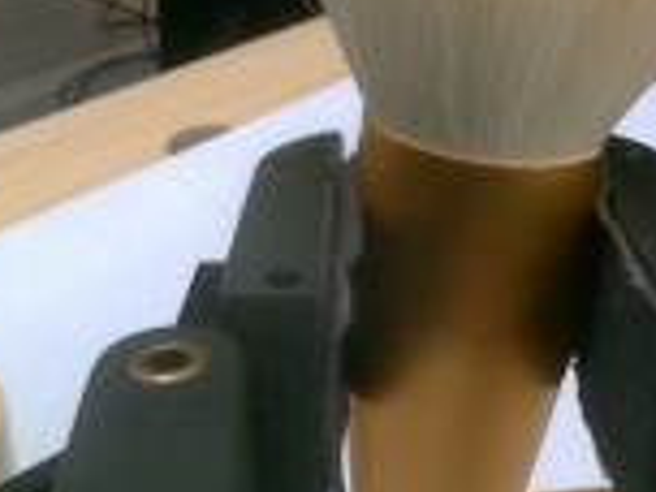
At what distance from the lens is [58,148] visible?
49.8cm

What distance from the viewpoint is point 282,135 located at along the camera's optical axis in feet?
1.614

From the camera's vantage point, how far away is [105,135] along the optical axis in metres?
0.513

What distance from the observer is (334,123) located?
1.674ft

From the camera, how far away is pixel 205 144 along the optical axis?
48.0 centimetres

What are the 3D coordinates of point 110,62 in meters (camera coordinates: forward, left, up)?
(2.009, 0.467, 0.397)

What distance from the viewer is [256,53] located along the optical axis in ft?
2.014

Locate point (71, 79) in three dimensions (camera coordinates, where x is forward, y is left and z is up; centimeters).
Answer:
(192.4, 52.6, 34.4)

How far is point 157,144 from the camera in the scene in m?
0.511

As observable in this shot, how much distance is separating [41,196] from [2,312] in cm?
11.1

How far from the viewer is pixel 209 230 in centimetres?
41.9

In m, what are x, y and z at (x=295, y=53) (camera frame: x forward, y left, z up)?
(0.618, 0.021, 0.129)

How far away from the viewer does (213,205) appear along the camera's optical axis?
0.436 meters
